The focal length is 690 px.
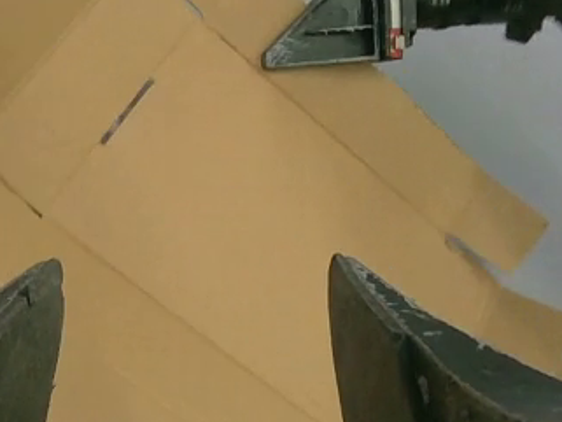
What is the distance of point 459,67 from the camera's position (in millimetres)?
1017

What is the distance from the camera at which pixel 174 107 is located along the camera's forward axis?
459 mm

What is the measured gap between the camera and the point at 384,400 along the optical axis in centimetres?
10.5

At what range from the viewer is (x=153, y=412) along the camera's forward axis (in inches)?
16.52

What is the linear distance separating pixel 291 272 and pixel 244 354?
0.069m

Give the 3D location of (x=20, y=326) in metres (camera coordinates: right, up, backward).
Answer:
(-0.042, -0.019, -0.108)

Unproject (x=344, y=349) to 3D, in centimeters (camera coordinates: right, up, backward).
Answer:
(1.2, -2.6, -13.3)

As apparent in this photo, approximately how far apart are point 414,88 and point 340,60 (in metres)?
0.608

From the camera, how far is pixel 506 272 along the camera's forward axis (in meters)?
0.584

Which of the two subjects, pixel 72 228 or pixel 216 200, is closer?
pixel 72 228

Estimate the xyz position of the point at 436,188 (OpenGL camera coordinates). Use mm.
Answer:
(121, 18, -558)

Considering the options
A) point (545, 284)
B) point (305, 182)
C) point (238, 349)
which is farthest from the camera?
point (545, 284)

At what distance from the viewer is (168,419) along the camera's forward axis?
425mm

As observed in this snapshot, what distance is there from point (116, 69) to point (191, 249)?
0.424 ft

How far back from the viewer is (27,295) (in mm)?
117

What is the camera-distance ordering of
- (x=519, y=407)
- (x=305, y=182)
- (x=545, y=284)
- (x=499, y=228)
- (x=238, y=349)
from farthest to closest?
(x=545, y=284), (x=499, y=228), (x=305, y=182), (x=238, y=349), (x=519, y=407)

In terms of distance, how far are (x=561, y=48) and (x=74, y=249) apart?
731mm

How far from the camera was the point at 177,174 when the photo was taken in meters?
0.457

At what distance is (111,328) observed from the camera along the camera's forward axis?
0.419 meters

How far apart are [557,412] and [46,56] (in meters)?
0.401

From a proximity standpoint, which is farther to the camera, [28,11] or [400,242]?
[400,242]

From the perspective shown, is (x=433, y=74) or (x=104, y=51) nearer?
(x=104, y=51)

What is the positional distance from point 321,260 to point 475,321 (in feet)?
0.481
